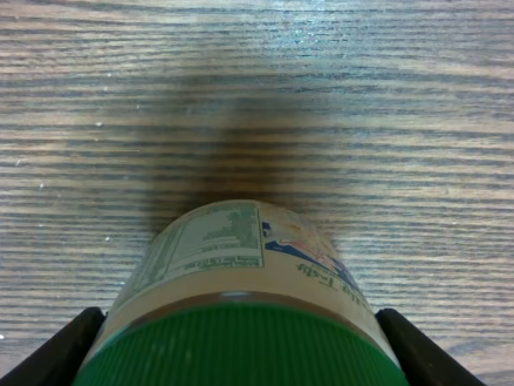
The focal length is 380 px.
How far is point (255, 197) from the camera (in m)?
0.12
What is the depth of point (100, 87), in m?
0.11
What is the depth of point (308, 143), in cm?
11.7
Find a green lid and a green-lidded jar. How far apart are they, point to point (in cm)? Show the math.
Green lid: pixel (240, 352), depth: about 5.8 cm
Green-lidded jar: pixel (240, 325), depth: about 6.2 cm
Difference in the image plane: about 0.3 cm
Depth difference = 6.2 - 5.8 = 0.4 cm
Total distance = sqrt(difference in the image plane^2 + depth difference^2) = sqrt(0.3^2 + 0.4^2) = 0.5 cm
